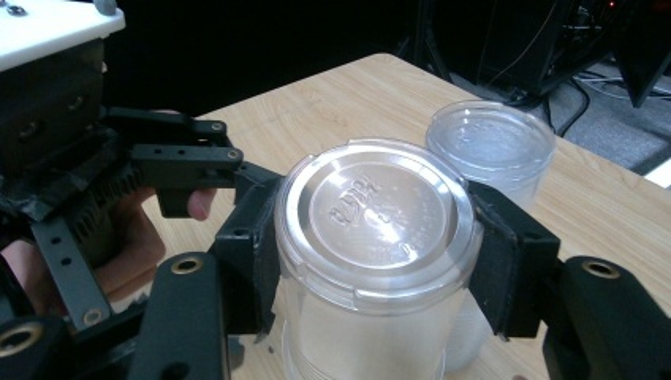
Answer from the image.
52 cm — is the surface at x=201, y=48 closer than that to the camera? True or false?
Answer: false
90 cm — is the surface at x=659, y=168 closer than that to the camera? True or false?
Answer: false
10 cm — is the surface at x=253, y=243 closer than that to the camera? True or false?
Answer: true
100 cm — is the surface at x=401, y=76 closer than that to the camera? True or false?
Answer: true
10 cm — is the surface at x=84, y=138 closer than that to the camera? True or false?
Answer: false
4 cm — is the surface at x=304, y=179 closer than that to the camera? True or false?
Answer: false
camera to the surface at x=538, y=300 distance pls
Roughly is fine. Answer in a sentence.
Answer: The camera is separated from the surface at x=538, y=300 by 7 cm.
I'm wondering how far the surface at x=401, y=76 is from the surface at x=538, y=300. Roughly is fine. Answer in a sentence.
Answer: The surface at x=401, y=76 lies at a distance from the surface at x=538, y=300 of about 54 cm.
